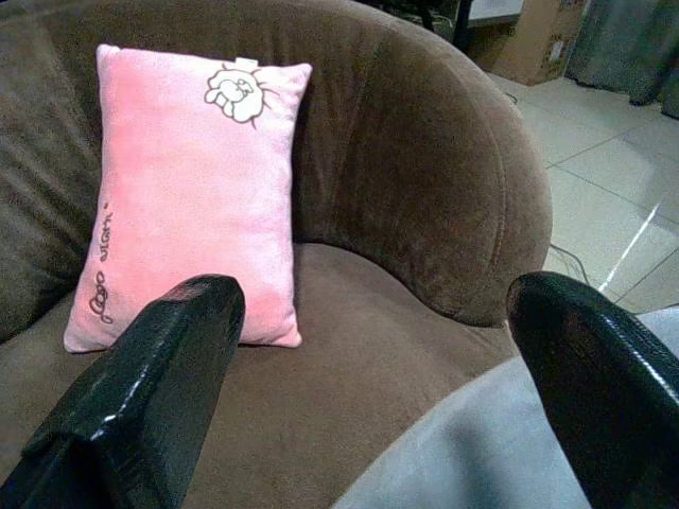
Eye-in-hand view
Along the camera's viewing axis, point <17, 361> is 54 centimeters out.
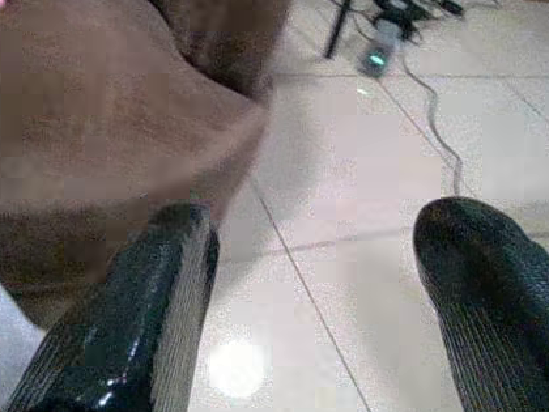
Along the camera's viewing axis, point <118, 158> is 56 centimeters out.
